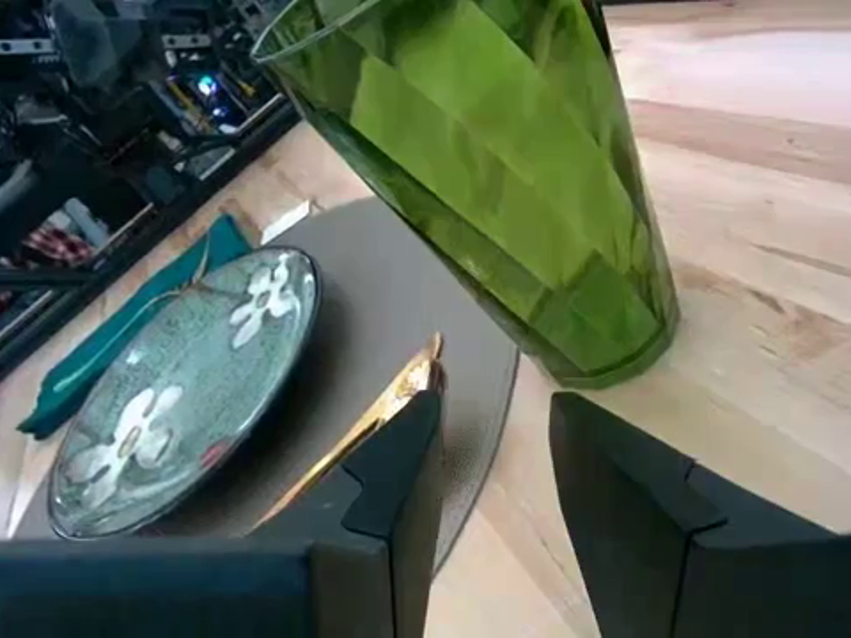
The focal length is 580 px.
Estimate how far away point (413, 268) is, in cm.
33.4
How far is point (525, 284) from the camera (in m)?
0.177
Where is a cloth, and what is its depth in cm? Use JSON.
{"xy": [73, 374], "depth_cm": 48.0}
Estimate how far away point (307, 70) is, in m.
0.128
